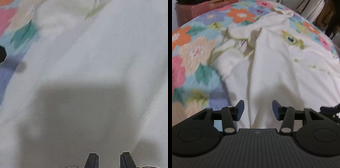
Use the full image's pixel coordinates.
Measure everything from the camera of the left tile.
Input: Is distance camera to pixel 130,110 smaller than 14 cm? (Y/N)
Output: N
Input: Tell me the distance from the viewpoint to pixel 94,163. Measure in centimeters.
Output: Roughly 10.9 cm.
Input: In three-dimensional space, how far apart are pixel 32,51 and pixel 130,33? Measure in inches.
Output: Around 6.0 in, point to point.
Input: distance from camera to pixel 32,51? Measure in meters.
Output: Somewhere near 0.371 m.
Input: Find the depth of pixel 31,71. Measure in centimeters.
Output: Somewhere near 33.8 cm.
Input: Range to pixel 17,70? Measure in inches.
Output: It's roughly 13.6 in from the lens.
